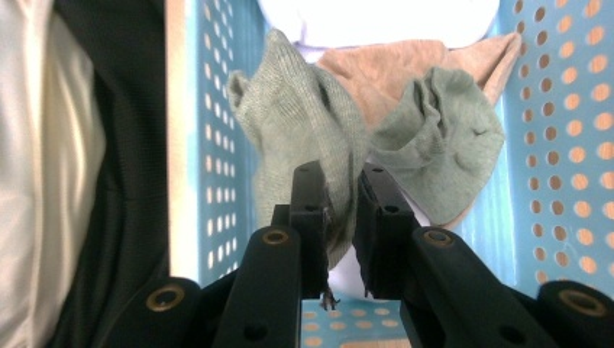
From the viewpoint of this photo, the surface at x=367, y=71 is 8.3 in away.
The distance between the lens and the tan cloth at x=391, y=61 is 8.1 in.
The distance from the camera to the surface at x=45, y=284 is 8.0 in.
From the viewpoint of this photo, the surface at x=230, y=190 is 7.4 in away.
